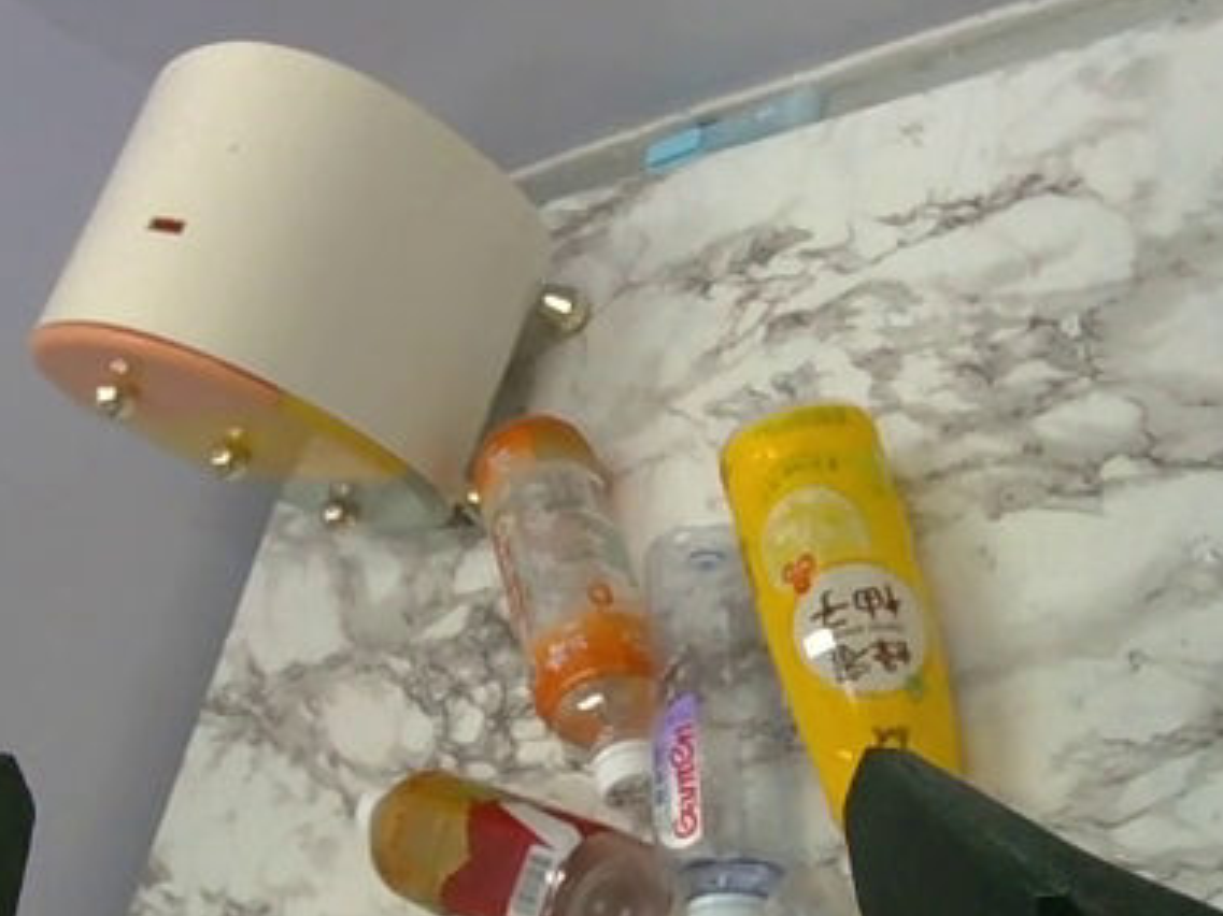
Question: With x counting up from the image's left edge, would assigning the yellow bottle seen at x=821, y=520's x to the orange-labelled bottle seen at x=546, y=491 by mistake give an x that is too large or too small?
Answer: Too large

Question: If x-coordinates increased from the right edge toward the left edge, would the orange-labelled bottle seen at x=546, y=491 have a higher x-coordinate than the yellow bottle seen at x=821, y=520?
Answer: Yes

